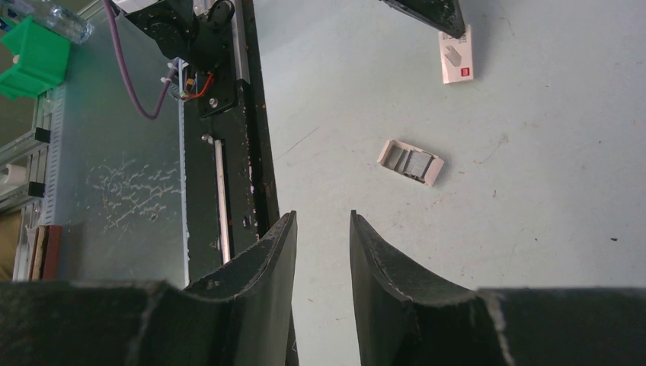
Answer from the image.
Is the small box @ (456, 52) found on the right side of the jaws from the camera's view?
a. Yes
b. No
a
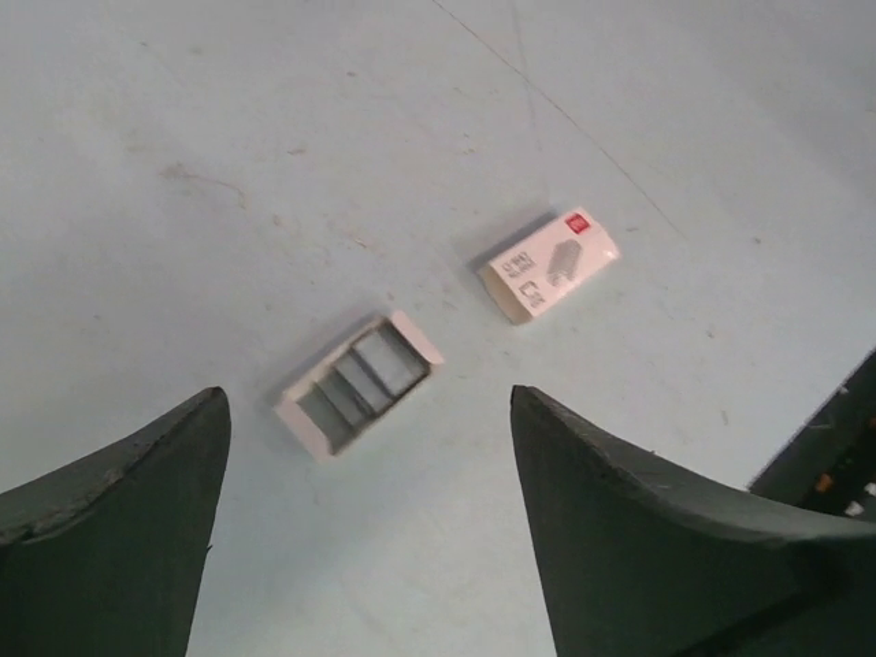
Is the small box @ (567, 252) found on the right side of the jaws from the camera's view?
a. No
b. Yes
b
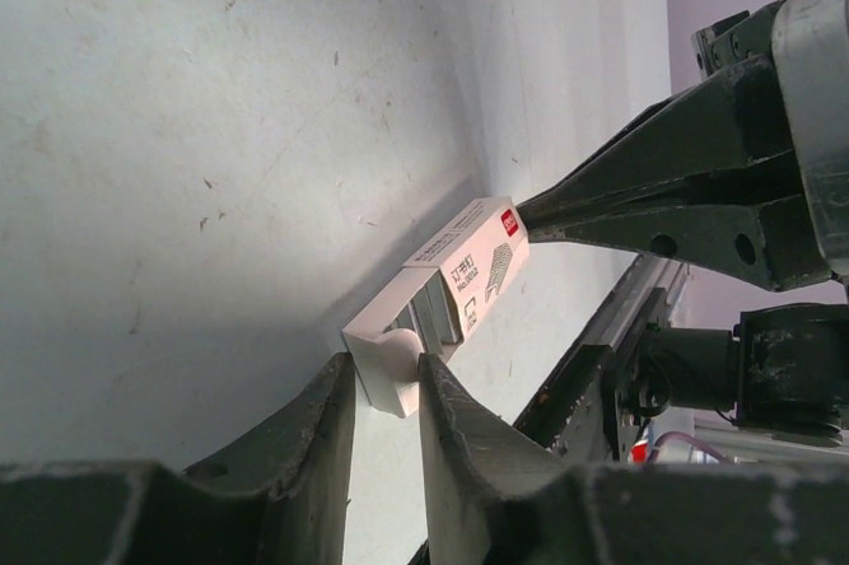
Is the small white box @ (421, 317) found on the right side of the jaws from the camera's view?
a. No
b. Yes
b
